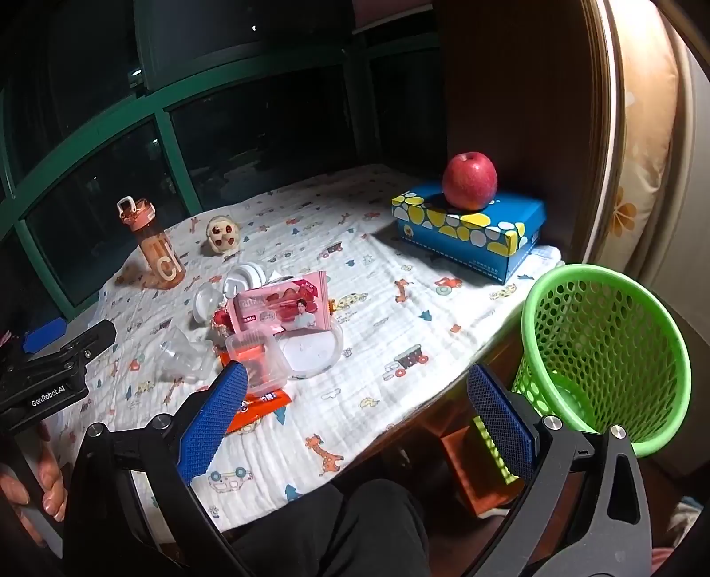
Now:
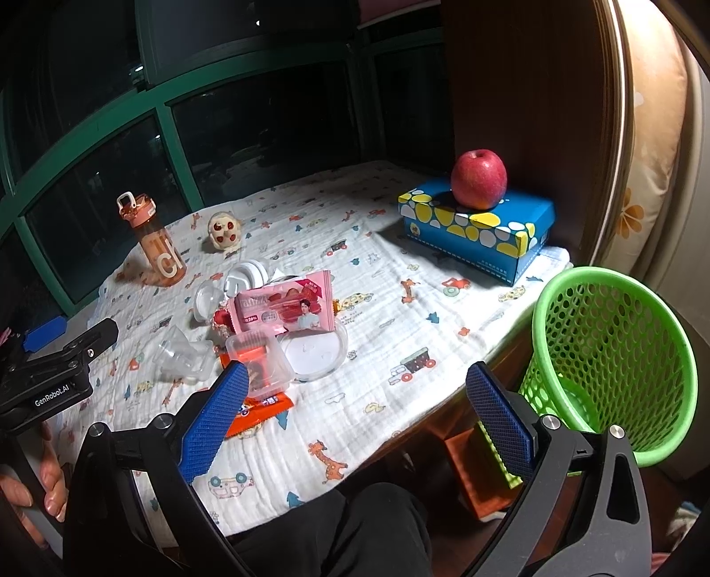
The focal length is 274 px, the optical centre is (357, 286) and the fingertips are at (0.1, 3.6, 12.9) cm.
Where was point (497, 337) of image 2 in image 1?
[488, 333]
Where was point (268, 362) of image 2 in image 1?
[266, 361]
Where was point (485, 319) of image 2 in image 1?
[476, 317]
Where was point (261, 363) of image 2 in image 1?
[259, 361]
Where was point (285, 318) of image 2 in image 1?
[283, 317]
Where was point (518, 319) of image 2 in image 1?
[509, 316]
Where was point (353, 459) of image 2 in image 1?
[348, 451]
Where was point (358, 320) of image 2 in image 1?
[353, 319]
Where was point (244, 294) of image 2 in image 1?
[243, 294]
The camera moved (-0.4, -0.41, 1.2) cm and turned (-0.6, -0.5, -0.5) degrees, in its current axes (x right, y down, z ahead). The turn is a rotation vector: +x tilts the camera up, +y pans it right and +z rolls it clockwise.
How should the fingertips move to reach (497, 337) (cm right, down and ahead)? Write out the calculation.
In image 1: (488, 333)
Lens distortion: too large to triangulate
Depth by eye ≈ 28.4 cm
Right of the camera ≈ 16.2 cm
Down from the camera ≈ 5.9 cm
From the fingertips = (right, down, depth) - fingertips = (16.2, 5.9, 28.4) - (0.1, 3.6, 12.9) = (16.1, 2.3, 15.5) cm
Between the fingers? no
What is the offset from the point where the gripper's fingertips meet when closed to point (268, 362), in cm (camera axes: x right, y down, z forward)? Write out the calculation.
In image 1: (266, 361)
Lens distortion: small
With the camera's turn undone = (266, 361) rotated by (0.6, 0.5, 0.5) degrees = (268, 357)
Shift in y = 357 - 362 = -5 px, too small to triangulate
Depth by eye ≈ 29.7 cm
Right of the camera ≈ -10.3 cm
Down from the camera ≈ 8.8 cm
From the fingertips = (right, down, depth) - fingertips = (-10.3, 8.8, 29.7) - (0.1, 3.6, 12.9) = (-10.4, 5.2, 16.8) cm
Between the fingers? no
